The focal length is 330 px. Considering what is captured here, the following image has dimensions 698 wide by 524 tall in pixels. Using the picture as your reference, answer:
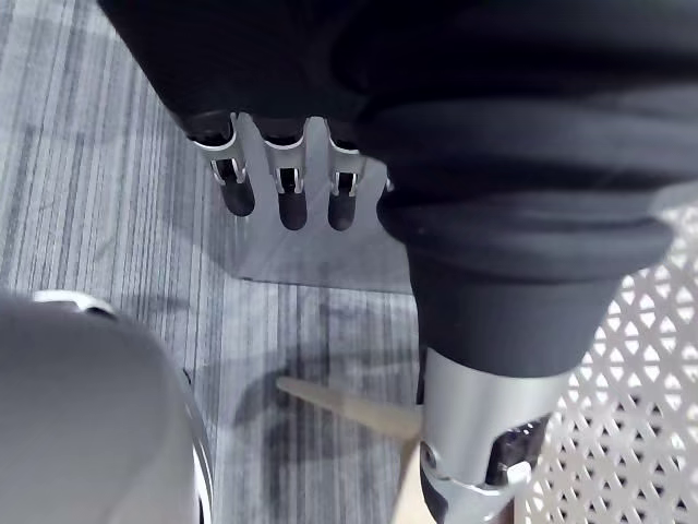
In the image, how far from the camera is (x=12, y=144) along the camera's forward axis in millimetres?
498

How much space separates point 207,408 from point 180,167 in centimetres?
41.2

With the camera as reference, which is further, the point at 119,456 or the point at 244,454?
the point at 244,454

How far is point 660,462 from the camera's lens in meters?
0.16

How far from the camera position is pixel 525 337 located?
0.236ft

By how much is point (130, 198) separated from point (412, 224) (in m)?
0.62

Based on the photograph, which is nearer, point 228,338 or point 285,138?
point 285,138

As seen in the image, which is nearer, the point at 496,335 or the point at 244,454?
the point at 496,335

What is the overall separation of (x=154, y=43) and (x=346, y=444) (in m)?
0.63

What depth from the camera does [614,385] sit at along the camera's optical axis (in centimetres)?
18.1

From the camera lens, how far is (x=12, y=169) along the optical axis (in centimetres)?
49.3

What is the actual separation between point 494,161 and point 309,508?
2.104ft

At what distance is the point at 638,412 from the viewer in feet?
0.56

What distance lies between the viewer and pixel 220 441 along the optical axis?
1.697ft

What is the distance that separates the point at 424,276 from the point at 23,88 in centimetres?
76.4

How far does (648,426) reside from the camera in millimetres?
165

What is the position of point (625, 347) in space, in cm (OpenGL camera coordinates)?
(14.6, -4.1, -18.0)

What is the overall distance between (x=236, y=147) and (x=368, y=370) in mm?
555

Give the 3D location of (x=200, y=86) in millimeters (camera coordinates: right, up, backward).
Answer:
(-36, 42, -75)

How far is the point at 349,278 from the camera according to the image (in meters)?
0.62

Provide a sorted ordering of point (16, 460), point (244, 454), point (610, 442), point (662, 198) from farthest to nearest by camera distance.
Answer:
point (244, 454) > point (610, 442) > point (16, 460) > point (662, 198)

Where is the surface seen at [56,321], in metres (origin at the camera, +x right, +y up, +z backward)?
(-0.146, -0.024, -0.159)

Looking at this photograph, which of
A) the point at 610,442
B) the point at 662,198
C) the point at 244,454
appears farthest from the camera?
the point at 244,454
